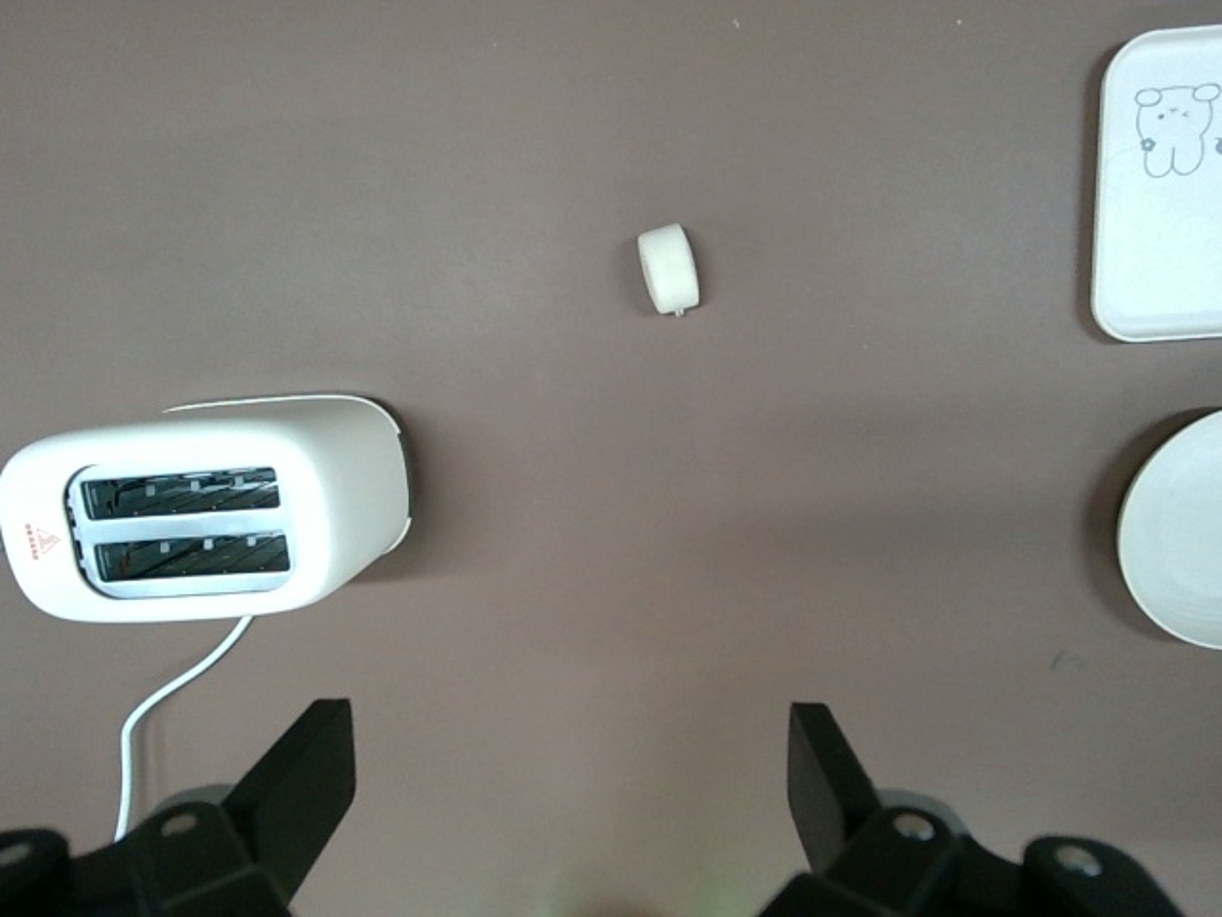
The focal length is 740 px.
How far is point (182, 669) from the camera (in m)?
0.654
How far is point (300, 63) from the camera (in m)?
0.566
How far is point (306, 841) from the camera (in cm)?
13.0
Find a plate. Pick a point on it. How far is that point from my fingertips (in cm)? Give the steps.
Where the fingertips would meet: at (570, 746), depth ≈ 16.4 cm
Plate: at (1169, 543), depth ≈ 59.8 cm
Forward = object depth - fingertip depth = 59.8 - 16.4 = 43.4 cm
Right of the fingertips ≈ 46.1 cm
Down from the fingertips ≈ 0.0 cm
Straight-line distance = √(forward² + right² + down²) = √(43.4² + 46.1² + 0.0²) = 63.3 cm
